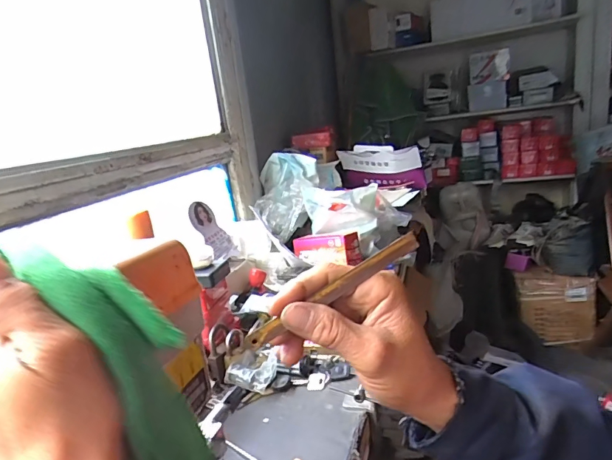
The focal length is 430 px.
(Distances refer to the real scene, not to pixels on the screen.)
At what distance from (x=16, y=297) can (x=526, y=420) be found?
315 mm

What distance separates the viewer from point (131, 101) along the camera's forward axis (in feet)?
3.404

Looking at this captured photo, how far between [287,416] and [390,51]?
1.205 m

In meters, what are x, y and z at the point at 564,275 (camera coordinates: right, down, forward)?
(0.880, 0.155, 1.471)

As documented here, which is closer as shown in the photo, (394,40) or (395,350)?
(395,350)

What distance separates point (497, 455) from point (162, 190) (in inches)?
32.59

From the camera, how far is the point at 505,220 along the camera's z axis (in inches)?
66.39

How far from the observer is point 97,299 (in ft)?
0.740

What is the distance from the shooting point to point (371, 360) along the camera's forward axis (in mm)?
263

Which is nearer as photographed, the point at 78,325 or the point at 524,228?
the point at 78,325

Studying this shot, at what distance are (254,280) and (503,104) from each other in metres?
1.118

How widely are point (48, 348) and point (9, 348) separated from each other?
0.020 metres

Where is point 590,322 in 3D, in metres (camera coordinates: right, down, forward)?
(0.969, 0.315, 1.469)

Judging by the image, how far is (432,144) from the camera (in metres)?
1.724

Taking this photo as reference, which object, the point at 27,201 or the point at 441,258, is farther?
the point at 441,258

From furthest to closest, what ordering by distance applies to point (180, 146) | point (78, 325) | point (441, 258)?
1. point (441, 258)
2. point (180, 146)
3. point (78, 325)

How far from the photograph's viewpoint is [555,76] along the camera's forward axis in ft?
4.341

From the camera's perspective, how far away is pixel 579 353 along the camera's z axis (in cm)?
151.0

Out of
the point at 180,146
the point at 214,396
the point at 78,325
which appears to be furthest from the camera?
the point at 180,146

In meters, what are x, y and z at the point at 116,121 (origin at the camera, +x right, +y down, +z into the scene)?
(-0.470, -0.268, 1.072)

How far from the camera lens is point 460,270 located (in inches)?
65.78

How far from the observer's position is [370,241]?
0.993 metres

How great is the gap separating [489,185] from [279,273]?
116.7 cm
